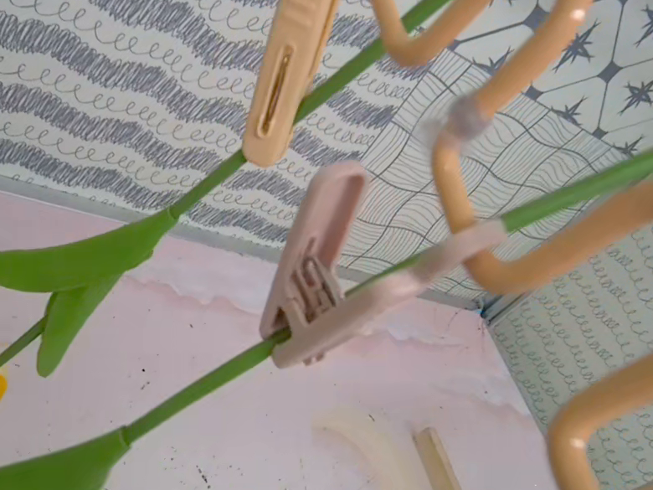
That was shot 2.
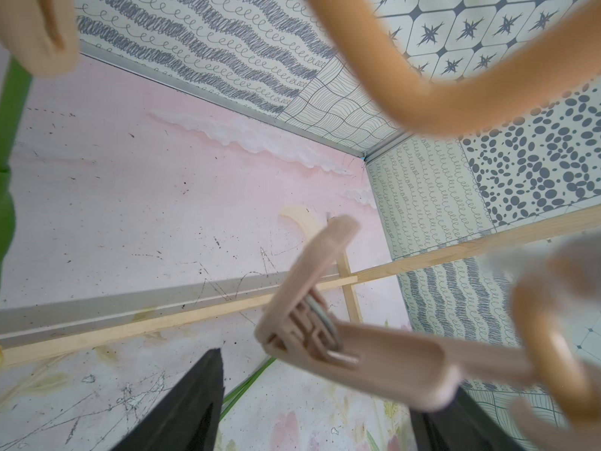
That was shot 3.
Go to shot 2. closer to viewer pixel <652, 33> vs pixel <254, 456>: pixel <254, 456>
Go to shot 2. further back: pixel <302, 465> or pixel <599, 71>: pixel <599, 71>
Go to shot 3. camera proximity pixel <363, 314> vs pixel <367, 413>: pixel <367, 413>
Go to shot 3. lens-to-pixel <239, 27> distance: 39.8 centimeters
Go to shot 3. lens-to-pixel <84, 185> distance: 31.5 centimeters
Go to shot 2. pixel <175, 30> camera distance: 48.4 centimeters
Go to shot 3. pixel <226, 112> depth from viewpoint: 49.6 centimeters
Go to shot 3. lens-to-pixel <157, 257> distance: 34.2 centimeters
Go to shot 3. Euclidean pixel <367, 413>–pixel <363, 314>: 17.2 centimeters
